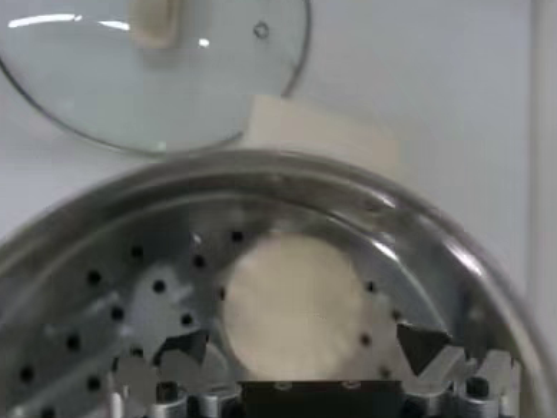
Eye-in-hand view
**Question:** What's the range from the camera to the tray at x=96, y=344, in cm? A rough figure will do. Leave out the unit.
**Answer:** 24

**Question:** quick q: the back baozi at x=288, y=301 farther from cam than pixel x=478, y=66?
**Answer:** No

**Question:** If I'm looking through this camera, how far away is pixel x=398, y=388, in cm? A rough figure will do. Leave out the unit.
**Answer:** 16

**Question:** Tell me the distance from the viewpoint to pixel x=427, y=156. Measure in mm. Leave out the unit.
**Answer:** 438

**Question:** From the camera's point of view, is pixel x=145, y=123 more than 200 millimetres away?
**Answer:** Yes

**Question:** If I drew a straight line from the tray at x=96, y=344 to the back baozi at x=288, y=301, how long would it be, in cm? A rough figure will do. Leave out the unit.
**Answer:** 10

